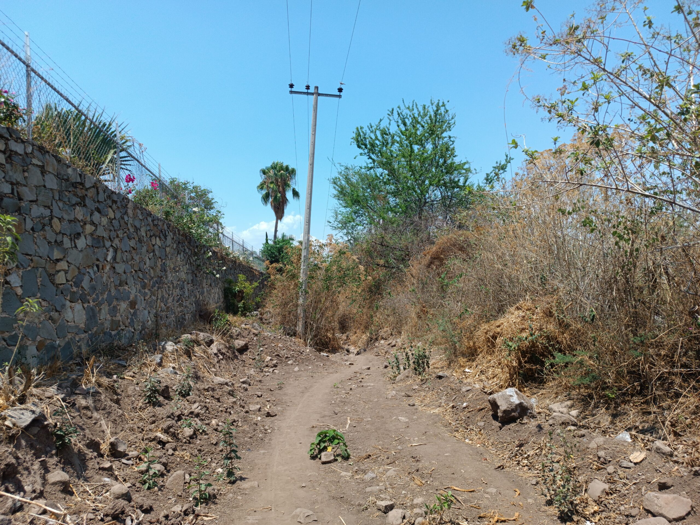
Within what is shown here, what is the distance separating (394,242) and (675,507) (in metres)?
14.1

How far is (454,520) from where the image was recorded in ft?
11.1

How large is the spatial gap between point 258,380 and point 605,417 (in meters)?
6.10

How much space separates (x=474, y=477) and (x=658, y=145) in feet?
11.6

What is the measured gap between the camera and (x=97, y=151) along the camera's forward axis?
21.4 feet

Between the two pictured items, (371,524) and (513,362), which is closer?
(371,524)

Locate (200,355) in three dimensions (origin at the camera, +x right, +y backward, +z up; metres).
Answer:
(-2.60, -7.52, -1.62)

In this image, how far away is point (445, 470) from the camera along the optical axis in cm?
430

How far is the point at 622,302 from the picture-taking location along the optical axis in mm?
4812

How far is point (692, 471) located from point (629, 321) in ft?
5.45

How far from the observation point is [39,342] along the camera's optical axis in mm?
4402

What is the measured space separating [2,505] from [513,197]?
7103 millimetres

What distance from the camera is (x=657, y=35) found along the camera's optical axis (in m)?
4.14

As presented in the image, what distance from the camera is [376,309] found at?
586 inches

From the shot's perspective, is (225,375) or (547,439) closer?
(547,439)

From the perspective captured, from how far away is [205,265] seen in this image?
10.8 m

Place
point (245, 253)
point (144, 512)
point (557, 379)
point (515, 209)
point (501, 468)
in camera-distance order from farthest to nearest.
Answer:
1. point (245, 253)
2. point (515, 209)
3. point (557, 379)
4. point (501, 468)
5. point (144, 512)

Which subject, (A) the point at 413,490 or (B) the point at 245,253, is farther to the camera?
(B) the point at 245,253

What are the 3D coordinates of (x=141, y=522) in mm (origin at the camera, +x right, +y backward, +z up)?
(-1614, -3346, -2010)

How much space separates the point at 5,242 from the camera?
394 cm

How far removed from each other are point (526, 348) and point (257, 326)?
25.3 ft

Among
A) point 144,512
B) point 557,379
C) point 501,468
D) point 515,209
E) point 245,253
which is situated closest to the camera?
point 144,512

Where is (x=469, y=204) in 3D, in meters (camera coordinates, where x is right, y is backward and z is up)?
(3.56, -12.91, 1.72)
